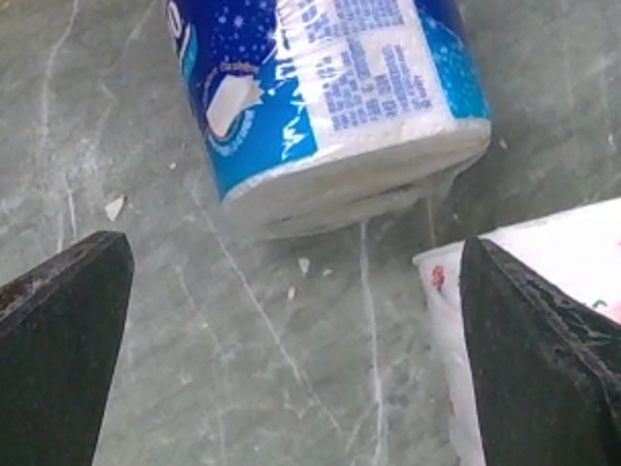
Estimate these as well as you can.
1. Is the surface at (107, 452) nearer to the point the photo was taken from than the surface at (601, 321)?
No.
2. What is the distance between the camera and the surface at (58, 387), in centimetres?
Roughly 11.6 centimeters.
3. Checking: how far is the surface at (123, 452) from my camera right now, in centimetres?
Roughly 34.0 centimeters.
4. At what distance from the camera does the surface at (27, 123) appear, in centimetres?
Roughly 35.3 centimeters.
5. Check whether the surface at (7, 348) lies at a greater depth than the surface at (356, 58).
No.
